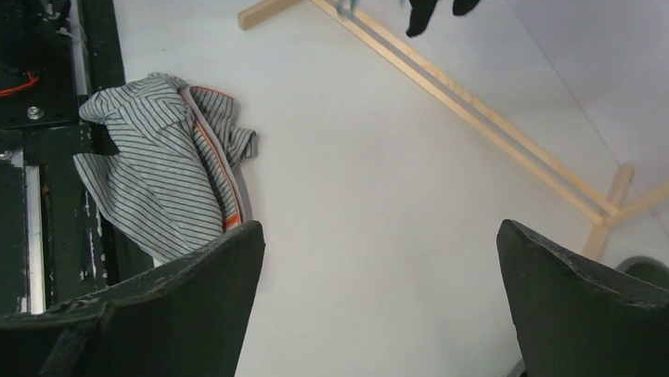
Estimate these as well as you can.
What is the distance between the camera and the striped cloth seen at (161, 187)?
41.4 centimeters.
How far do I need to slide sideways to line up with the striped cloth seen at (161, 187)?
Left by 23.0 centimeters.
